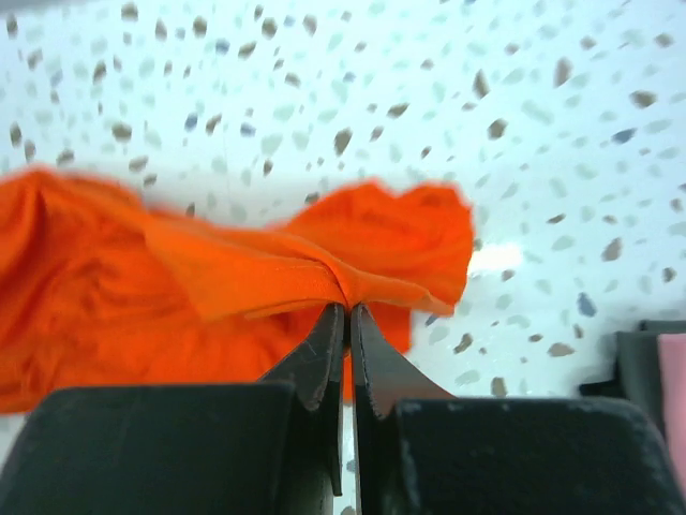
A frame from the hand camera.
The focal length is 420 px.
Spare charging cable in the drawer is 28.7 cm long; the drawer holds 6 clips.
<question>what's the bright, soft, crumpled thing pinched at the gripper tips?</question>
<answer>Orange cloth</answer>
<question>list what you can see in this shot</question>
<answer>An orange cloth, a dark two-fingered gripper, a white speckled surface, and a black and pink object at the right edge.</answer>
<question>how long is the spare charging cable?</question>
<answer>The spare charging cable is 28.7 cm long.</answer>
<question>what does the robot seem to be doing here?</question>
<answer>Picking up or folding fabric</answer>
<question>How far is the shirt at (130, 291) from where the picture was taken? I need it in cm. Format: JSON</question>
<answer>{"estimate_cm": 36.1}</answer>
